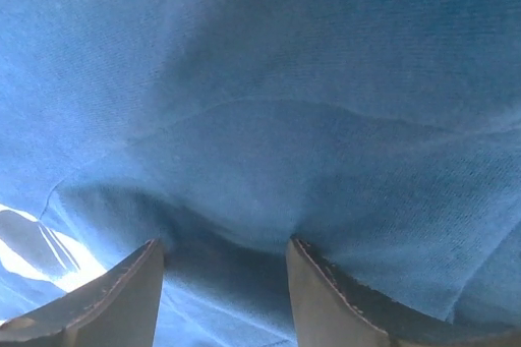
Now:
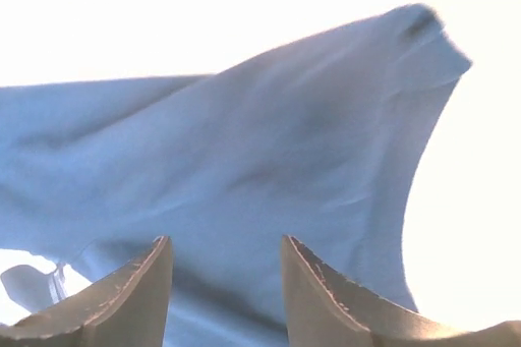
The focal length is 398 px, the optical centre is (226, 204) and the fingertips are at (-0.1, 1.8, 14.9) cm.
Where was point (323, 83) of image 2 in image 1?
out of view
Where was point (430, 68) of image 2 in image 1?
out of view
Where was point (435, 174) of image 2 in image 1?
out of view
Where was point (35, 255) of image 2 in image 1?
[3, 205]
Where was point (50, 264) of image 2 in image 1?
[26, 213]
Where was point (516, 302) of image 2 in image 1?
out of view
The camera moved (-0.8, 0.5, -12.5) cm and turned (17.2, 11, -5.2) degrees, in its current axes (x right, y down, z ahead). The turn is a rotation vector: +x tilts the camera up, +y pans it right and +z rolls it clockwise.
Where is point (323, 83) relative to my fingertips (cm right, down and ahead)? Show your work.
Same point in image 1: out of view, so can't triangulate
Depth by eye: about 18.9 cm
Right of the camera = (x - centre x) * depth / focal length = (323 - 226) * 18.9 / 398 = 4.6 cm
Down from the camera = (y - centre y) * depth / focal length = (83 - 204) * 18.9 / 398 = -5.7 cm
From the fingertips = (right, down, depth) - fingertips = (4.6, -5.7, 18.9) - (-0.1, 1.8, 14.9) = (4.7, -7.5, 4.0) cm
Is that point where the fingertips would close? no
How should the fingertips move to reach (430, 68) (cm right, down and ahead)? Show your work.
Same point in image 1: out of view, so can't triangulate
Depth by eye: about 17.3 cm
Right of the camera: about 9.0 cm
Down from the camera: about -6.0 cm
From the fingertips = (right, down, depth) - fingertips = (9.0, -6.0, 17.3) - (-0.1, 1.8, 14.9) = (9.1, -7.8, 2.4) cm
Is that point where the fingertips would close? no
